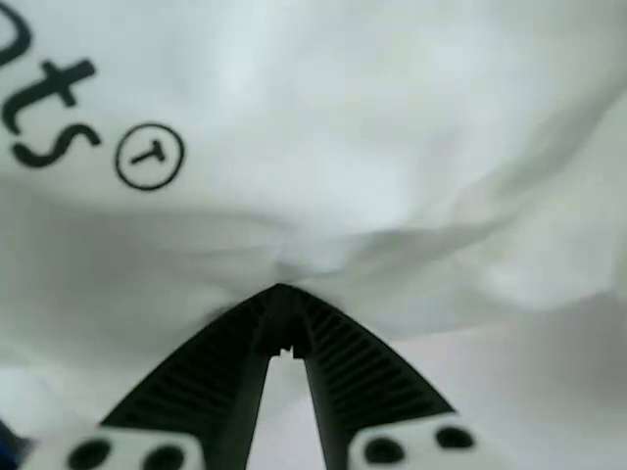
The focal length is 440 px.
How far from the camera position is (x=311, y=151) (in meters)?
0.098

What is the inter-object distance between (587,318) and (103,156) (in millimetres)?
142

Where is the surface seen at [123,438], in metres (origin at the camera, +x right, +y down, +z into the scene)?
(-0.031, 0.034, 0.074)

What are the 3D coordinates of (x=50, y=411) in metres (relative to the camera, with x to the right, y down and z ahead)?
(-0.086, 0.058, 0.145)

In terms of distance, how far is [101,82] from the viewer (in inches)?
3.42

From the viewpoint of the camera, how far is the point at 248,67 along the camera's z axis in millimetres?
87

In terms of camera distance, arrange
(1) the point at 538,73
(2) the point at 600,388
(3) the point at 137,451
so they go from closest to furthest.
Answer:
(3) the point at 137,451
(1) the point at 538,73
(2) the point at 600,388

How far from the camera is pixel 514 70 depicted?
3.61 inches

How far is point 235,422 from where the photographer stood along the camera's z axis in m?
0.085

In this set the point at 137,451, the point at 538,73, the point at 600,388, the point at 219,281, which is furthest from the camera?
the point at 600,388

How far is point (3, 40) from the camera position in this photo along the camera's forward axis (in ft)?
0.266

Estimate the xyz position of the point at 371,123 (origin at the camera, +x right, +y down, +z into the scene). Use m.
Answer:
(0.013, -0.024, 0.096)

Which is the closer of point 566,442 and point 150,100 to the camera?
point 150,100

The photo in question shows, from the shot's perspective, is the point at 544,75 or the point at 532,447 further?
the point at 532,447

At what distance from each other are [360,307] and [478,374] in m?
0.053

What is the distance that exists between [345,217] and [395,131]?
2.4 centimetres

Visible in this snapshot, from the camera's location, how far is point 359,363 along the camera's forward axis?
0.318 ft

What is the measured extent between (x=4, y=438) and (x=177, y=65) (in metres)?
0.145

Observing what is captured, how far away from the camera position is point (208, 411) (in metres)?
0.085

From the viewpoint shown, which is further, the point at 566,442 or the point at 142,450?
the point at 566,442

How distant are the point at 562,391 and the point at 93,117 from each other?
0.168 meters

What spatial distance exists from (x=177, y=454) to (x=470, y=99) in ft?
0.290

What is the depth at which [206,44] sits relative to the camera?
84 mm
